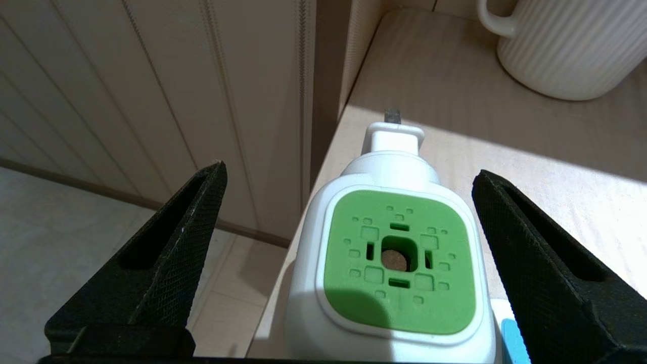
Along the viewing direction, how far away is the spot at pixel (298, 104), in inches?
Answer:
20.9 in
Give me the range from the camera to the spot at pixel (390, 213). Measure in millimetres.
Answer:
83 mm
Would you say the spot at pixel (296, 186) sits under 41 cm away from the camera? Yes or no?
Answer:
No
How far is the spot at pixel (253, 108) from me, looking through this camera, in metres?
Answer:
0.570 m
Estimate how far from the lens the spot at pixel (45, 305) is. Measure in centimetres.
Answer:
88.1 cm
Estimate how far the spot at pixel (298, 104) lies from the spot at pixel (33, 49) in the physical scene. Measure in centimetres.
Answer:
51.1 cm
